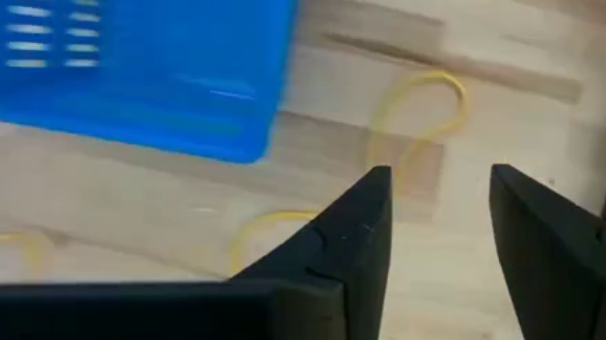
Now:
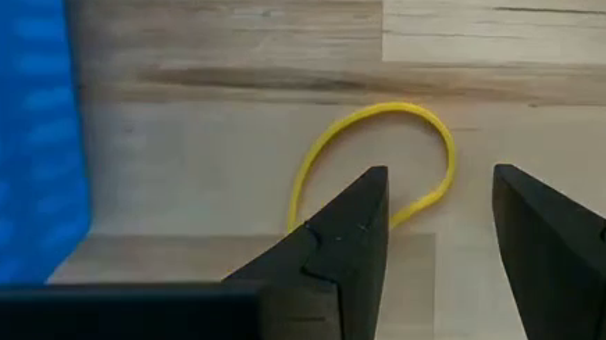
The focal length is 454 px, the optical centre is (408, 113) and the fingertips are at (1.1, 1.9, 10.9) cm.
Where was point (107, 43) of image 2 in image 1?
[307, 14]
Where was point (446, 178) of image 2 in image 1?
[458, 117]
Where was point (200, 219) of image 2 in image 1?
[334, 116]
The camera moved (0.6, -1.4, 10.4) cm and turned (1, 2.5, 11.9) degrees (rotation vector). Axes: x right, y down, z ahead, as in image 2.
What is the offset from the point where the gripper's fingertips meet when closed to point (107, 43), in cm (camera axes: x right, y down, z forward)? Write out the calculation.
Match in image 1: (307, 14)
Lens distortion: small
With the camera's turn undone = (307, 14) rotated by (-1, -2.5, -11.9) degrees = (269, 46)
Disparity in x = 269 - 107 = 162 px
Pixels from centre = 269 - 408 = -139 px
Depth = (focal length * move right - pixels from centre * move ahead) / disparity = (454 * 0.6 - (-139) * 10.4) / 162 = (272.4 - (-1445.6)) / 162 = 1718 / 162 = 10.6 cm
Right of the camera = (x - centre x) * depth / focal length = (107 - 408) * 10.6 / 454 = -7.0 cm
Down from the camera = (y - centre y) * depth / focal length = (43 - 113) * 10.6 / 454 = -1.6 cm
Offset = (right, down, depth) - fingertips = (-7.0, -1.6, 10.6) - (1.1, 1.9, 10.9) = (-8.1, -3.5, -0.3) cm
Between the fingers? no
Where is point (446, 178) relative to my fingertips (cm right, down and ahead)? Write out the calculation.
Match in image 1: (458, 117)
Lens distortion: small
With the camera's turn undone = (458, 117) rotated by (-1, -2.5, -11.9) degrees = (439, 117)
Disparity in y = 117 - 178 = -61 px
Pixels from centre = 117 - 113 = 4 px
Depth = (focal length * move down - pixels from centre * move ahead) / disparity = (454 * (-1.4) - 4 * 10.4) / (-61) = (-635.6 - 41.6) / (-61) = -677.2 / (-61) = 11.1 cm
Right of the camera = (x - centre x) * depth / focal length = (446 - 408) * 11.1 / 454 = 0.9 cm
Down from the camera = (y - centre y) * depth / focal length = (178 - 113) * 11.1 / 454 = 1.6 cm
Offset = (right, down, depth) - fingertips = (0.9, 1.6, 11.1) - (1.1, 1.9, 10.9) = (-0.2, -0.3, 0.2) cm
Between the fingers? yes
